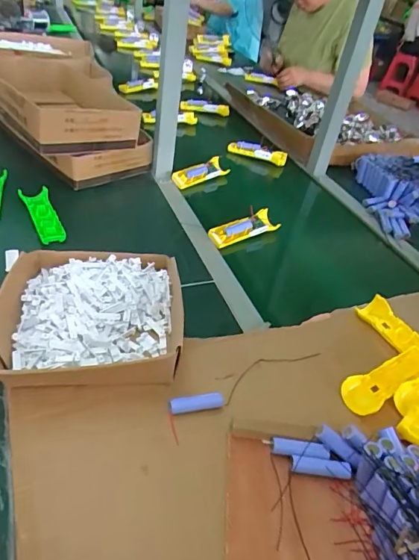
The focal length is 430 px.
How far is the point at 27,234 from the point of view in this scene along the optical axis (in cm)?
77.2

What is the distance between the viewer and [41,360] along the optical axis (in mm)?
524

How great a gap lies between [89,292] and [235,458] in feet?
0.98

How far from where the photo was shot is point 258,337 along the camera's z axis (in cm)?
65.1

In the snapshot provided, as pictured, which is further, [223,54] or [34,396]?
[223,54]

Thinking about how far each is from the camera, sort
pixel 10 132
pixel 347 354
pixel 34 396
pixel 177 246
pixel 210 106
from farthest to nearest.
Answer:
pixel 210 106, pixel 10 132, pixel 177 246, pixel 347 354, pixel 34 396

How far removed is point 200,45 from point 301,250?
3.675ft

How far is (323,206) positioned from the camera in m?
2.13

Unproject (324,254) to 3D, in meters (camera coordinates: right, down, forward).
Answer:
(0.596, -0.129, 2.224)

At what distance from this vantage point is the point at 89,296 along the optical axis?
0.61 meters

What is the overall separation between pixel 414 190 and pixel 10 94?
0.93 metres

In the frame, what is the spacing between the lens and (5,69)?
1.08 metres

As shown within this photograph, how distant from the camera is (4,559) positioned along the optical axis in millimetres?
396

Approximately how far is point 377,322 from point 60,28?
75.06 inches

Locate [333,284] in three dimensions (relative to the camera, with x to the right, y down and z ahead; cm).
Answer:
(64.0, 2.1, 221.6)

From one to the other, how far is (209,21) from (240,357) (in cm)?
250.9

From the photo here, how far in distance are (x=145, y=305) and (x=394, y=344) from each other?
39.5cm

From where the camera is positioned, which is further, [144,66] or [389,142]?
[144,66]

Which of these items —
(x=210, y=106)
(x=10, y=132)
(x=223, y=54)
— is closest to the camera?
(x=10, y=132)

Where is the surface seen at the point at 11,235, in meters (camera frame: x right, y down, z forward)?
(-0.352, -0.079, 0.764)

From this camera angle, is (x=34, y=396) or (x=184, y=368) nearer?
(x=34, y=396)

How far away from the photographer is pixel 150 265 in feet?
2.19

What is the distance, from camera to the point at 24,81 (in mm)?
1079
